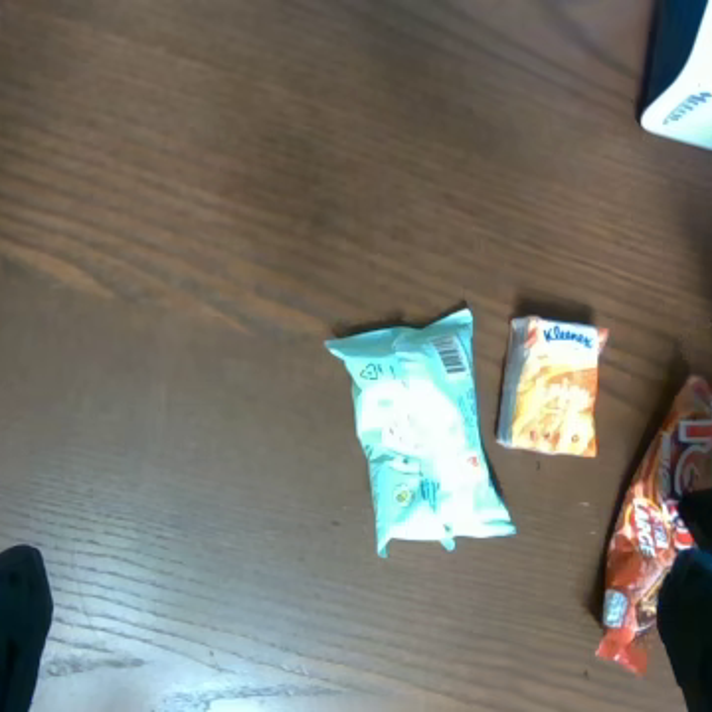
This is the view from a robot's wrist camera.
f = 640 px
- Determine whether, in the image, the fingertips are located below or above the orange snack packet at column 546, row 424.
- below
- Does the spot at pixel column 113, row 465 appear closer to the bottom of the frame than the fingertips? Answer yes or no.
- no
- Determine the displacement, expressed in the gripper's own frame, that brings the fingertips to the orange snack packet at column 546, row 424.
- right by 4.2 inches / down by 4.5 inches / forward by 8.9 inches
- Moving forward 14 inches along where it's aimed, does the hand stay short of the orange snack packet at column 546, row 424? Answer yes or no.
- no
